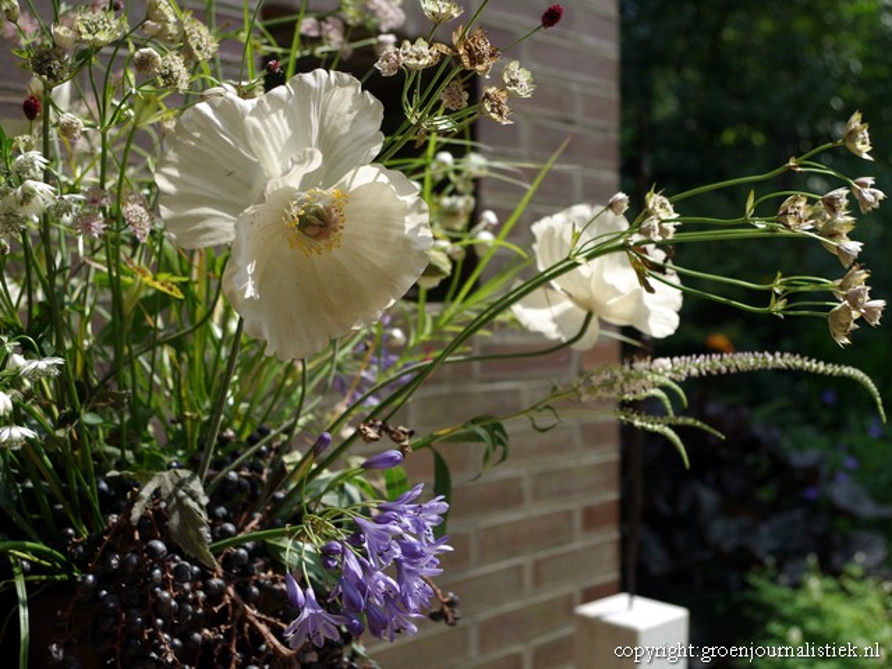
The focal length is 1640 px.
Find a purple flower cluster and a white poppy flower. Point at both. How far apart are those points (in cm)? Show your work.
Purple flower cluster: pixel (372, 576), depth ≈ 65.7 cm
White poppy flower: pixel (296, 209), depth ≈ 63.9 cm
Difference in the image plane ≈ 14.9 cm
Depth difference = 65.7 - 63.9 = 1.8 cm
Total distance = √(difference in the image plane² + depth difference²) = √(14.9² + 1.8²) = 15.0 cm
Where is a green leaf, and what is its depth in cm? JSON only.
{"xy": [181, 510], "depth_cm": 66.1}
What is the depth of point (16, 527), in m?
0.71
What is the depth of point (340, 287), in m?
0.65
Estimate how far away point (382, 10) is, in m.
0.84
